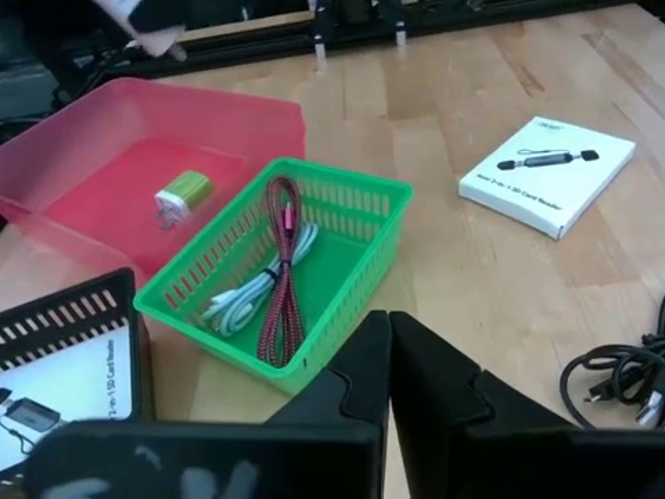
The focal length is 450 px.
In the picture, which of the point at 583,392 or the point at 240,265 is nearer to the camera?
the point at 583,392

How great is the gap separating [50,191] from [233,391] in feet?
1.041

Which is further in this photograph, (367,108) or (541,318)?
(367,108)

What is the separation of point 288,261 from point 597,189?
0.761ft

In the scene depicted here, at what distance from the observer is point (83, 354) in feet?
0.945

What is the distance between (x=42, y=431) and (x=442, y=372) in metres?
0.266

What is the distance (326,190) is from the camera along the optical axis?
1.079 ft

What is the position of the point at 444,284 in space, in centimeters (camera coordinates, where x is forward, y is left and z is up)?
(30.2, -7.5, -2.4)

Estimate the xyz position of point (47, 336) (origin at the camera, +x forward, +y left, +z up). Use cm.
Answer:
(28.7, 18.3, -5.6)

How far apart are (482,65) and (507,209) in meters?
0.258

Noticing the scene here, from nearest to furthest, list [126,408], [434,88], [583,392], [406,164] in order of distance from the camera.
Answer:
[583,392], [126,408], [406,164], [434,88]

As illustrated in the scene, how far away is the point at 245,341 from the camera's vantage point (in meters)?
0.292

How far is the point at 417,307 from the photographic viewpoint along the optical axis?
29.2cm

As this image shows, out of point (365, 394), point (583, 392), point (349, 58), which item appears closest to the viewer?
point (365, 394)

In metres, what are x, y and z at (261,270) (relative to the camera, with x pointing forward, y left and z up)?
(0.312, 0.049, -0.015)

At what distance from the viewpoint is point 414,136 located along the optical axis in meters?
0.432

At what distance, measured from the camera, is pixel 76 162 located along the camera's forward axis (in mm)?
463

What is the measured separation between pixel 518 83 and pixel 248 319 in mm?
377

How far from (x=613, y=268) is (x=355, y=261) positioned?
170 mm

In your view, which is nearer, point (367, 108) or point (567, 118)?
point (567, 118)

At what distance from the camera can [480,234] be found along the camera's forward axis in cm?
32.8

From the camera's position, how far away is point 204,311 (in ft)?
0.969

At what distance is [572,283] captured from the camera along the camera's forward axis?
285 millimetres
